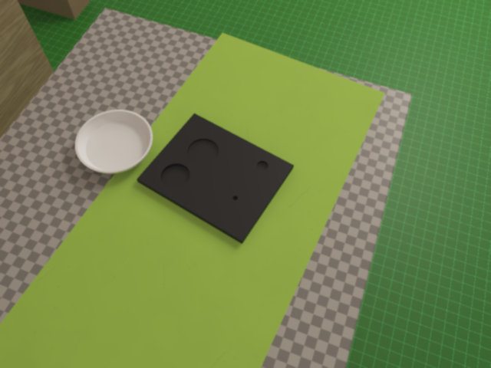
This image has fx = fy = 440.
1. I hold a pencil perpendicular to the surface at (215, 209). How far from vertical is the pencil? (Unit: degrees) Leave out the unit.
0
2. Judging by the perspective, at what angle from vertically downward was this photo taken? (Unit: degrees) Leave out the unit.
29
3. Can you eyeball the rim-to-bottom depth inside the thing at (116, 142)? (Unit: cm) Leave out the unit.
1.3
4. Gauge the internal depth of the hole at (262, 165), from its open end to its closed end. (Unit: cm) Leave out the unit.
0.4
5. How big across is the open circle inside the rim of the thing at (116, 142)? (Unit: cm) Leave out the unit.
9.6
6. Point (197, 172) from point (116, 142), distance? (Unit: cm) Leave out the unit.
12.4
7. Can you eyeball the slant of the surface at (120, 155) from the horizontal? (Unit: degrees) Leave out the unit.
0
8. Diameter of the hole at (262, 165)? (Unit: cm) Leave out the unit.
1.5
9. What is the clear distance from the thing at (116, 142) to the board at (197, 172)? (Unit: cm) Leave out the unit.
1.0
